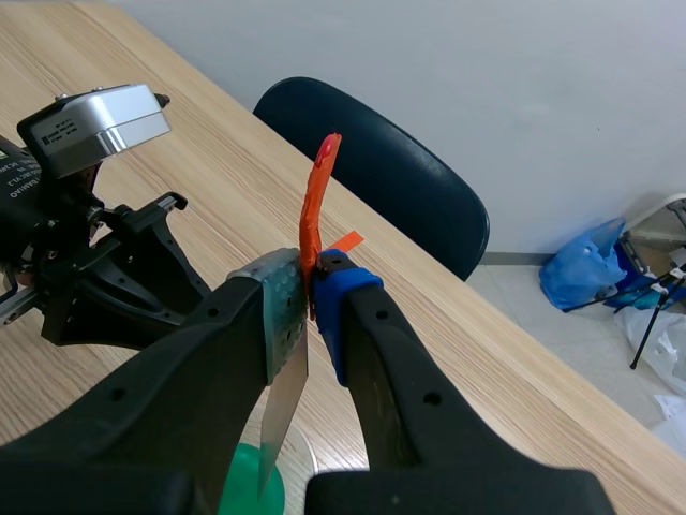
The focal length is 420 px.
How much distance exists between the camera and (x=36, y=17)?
64.9 centimetres

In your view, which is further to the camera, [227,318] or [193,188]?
[193,188]

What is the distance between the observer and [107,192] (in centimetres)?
47.6

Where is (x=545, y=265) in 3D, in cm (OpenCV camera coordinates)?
(89.1, 5.0, 190.1)

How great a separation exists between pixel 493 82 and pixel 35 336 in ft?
3.632

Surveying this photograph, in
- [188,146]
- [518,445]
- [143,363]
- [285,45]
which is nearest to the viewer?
[143,363]

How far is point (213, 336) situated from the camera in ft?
0.265

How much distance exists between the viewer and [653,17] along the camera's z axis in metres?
1.050

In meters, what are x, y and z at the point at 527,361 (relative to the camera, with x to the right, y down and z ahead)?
(0.223, 0.133, 0.522)

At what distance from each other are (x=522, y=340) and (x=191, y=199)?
45.6cm

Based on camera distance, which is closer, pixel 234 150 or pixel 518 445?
pixel 518 445

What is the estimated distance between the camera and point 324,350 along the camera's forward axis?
1.419 ft

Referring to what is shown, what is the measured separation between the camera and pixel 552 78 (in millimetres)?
1124

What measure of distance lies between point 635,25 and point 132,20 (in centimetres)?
117.2

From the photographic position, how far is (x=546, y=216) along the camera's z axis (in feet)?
5.348

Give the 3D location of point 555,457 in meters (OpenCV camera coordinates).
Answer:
(0.221, 0.217, 0.444)

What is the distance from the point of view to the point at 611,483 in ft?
1.468

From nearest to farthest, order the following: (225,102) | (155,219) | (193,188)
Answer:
1. (155,219)
2. (193,188)
3. (225,102)

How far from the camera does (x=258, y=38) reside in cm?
86.3

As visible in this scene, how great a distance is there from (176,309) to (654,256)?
7.450 feet

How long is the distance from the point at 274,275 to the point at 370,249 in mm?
453

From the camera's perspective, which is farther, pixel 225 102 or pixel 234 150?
pixel 225 102
